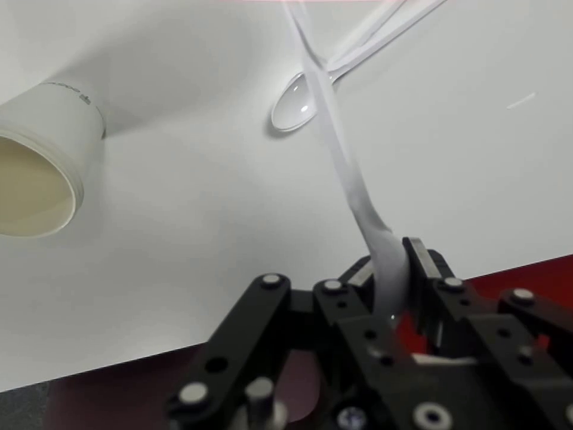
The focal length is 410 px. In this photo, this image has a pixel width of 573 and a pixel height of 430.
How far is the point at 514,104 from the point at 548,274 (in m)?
0.277

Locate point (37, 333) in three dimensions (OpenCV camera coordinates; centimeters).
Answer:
(-29.1, 13.9, 50.5)

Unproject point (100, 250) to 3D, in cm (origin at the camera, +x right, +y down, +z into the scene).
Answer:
(-18.5, 3.5, 42.4)

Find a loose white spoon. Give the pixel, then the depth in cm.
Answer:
(295, 106), 31.1 cm

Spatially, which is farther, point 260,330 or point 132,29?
point 132,29

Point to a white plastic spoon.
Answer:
[339, 143]

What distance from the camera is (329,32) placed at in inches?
11.63

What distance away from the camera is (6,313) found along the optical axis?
47.9 centimetres

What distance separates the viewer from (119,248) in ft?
1.386

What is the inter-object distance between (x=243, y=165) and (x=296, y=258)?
127mm

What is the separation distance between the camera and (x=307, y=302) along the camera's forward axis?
0.424 feet

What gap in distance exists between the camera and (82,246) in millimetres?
420

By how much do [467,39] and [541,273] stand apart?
34.4 cm

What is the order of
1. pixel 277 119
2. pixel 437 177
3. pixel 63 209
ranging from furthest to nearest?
pixel 437 177
pixel 277 119
pixel 63 209

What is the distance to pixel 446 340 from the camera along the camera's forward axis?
0.113 meters

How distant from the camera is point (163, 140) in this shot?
13.69 inches

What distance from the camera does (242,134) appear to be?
345 mm

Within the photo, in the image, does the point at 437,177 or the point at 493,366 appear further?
the point at 437,177

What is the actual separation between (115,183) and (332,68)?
0.213 m
